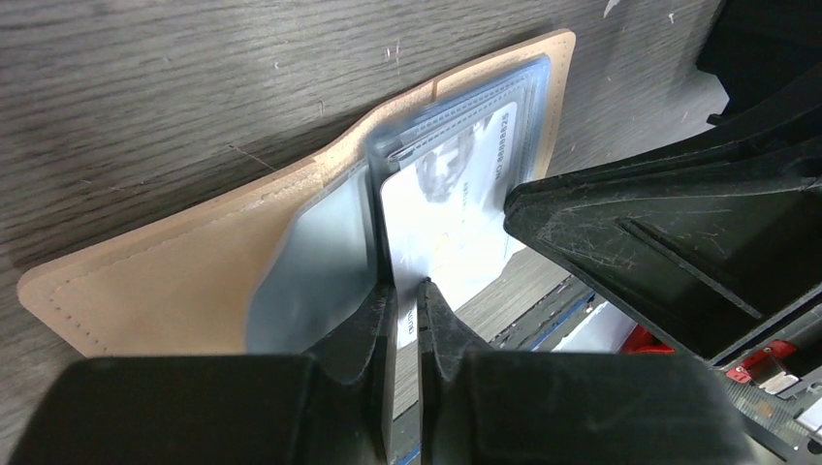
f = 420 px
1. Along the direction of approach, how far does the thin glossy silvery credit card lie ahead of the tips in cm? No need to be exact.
1 centimeter
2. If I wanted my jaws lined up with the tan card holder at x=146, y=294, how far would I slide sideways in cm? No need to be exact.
Left by 5 centimeters
